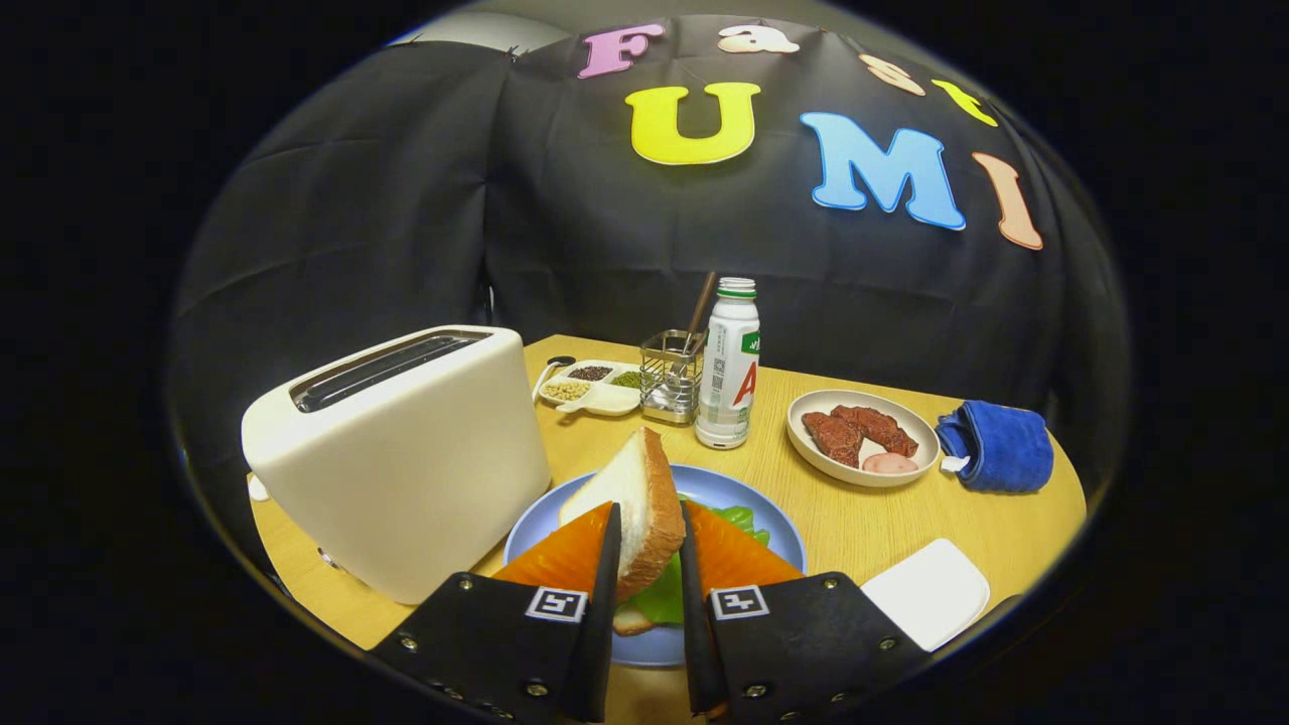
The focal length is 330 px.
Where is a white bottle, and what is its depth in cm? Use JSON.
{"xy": [728, 365], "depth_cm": 31.7}
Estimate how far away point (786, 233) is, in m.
0.539
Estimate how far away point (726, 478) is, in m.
0.260
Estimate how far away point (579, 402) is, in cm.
43.4
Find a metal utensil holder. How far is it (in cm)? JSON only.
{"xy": [673, 377], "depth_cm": 40.8}
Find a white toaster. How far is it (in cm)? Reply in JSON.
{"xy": [403, 454], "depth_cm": 13.2}
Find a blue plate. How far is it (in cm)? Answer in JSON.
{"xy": [739, 488], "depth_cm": 25.1}
